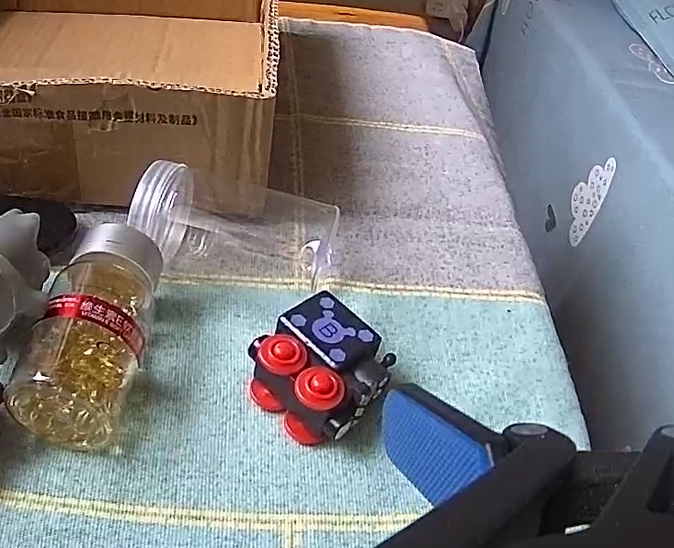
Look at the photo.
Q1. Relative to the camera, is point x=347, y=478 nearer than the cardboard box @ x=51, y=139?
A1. Yep

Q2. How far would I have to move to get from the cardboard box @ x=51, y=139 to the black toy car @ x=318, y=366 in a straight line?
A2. 6.9 in

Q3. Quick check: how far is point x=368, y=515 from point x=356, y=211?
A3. 7.3 in

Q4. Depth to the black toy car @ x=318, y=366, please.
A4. 10.8 in

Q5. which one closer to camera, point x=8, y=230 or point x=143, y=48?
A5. Point x=8, y=230

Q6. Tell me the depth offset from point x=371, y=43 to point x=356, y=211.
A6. -6.4 in

